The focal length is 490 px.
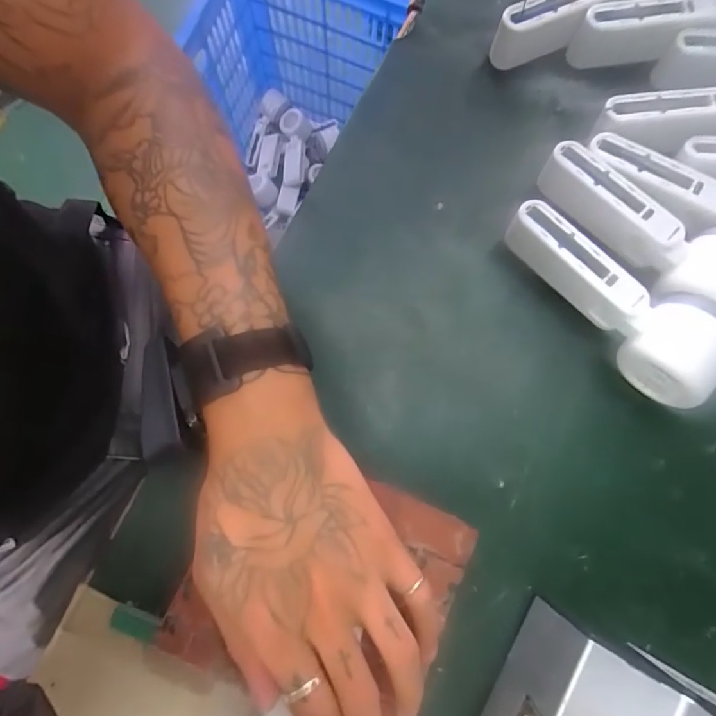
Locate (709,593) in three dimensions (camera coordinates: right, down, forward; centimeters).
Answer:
(23.1, 15.4, 31.7)

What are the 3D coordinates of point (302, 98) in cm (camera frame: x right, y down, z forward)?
(-11.5, -54.2, 102.2)

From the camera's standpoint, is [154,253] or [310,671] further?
[154,253]

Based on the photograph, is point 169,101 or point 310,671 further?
point 169,101

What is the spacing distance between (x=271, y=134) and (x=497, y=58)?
0.765 m

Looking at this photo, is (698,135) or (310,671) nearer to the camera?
(310,671)

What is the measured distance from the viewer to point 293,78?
0.978 meters

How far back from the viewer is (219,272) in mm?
263

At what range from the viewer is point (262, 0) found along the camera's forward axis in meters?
0.820

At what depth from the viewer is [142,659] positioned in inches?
12.19

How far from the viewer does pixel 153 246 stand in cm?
27.5

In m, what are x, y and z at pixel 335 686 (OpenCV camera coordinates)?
(-0.010, 0.152, 0.231)

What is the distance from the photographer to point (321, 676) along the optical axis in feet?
0.760

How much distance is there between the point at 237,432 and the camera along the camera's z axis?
0.247 m

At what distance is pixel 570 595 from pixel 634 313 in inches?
7.33

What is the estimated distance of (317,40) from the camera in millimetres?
856

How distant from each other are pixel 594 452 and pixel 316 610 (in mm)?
215

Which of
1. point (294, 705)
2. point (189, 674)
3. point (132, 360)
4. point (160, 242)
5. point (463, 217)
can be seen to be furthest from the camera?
point (132, 360)

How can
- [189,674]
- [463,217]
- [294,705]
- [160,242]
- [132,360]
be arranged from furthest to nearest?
[132,360] → [463,217] → [189,674] → [160,242] → [294,705]

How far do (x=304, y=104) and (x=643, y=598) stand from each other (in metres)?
1.039

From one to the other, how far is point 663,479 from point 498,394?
4.97 inches

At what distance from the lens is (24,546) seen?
1.448 feet

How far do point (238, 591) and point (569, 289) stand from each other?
0.274 meters
